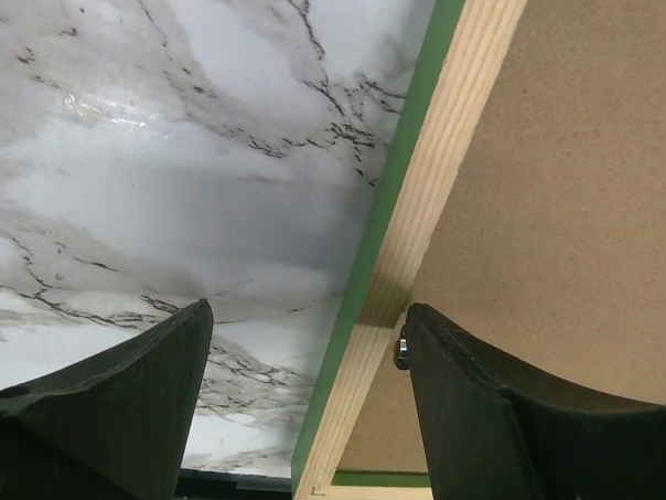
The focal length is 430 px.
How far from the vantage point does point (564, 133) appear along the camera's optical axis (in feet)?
0.461

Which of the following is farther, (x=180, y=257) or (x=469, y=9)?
(x=180, y=257)

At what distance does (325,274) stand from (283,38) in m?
0.080

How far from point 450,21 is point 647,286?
145mm

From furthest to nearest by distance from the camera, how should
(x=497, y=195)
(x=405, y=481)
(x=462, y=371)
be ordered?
(x=405, y=481), (x=497, y=195), (x=462, y=371)

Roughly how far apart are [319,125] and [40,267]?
0.106m

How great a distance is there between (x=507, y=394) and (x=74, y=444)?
71 millimetres

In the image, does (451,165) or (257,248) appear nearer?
(451,165)

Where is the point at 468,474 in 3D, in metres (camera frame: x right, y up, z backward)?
(0.028, -0.046, -0.087)

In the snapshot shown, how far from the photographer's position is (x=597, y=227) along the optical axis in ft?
0.530

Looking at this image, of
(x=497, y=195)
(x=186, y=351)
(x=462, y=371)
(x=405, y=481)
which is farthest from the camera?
(x=405, y=481)

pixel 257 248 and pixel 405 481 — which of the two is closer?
pixel 257 248

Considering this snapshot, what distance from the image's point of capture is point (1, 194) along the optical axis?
0.131 metres

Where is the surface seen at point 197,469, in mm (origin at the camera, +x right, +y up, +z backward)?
(-69, -111, -214)

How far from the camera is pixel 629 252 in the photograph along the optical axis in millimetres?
170

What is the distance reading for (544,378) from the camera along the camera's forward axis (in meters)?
0.083

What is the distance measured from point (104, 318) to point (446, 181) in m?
0.131

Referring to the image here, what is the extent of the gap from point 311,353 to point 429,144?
10.1 cm

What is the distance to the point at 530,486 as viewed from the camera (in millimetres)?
63

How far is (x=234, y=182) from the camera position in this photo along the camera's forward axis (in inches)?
5.42

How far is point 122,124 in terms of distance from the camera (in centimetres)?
12.4

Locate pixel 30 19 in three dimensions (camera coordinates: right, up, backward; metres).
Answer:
(-0.077, 0.058, -0.109)

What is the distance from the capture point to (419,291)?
16.5cm
